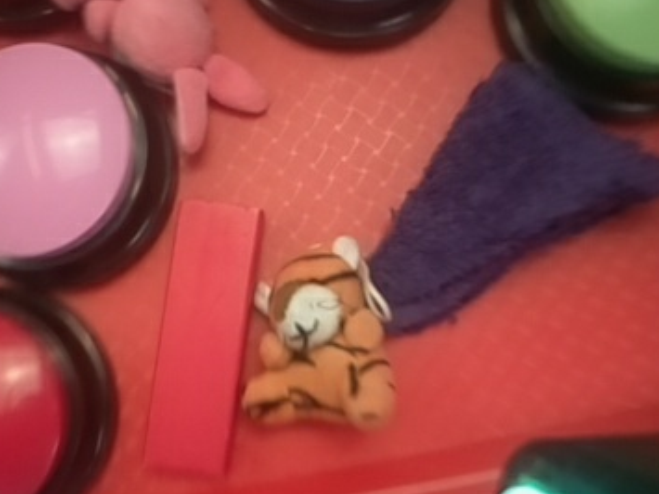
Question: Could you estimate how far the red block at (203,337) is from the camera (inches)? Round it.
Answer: 8in.

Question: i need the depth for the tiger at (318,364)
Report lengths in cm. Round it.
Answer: 19cm.

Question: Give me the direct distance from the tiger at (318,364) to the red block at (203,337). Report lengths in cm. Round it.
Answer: 4cm.

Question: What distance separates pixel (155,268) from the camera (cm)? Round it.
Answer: 22cm.

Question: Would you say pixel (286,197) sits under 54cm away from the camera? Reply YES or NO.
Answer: YES.

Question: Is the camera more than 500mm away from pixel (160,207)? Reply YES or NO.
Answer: NO.

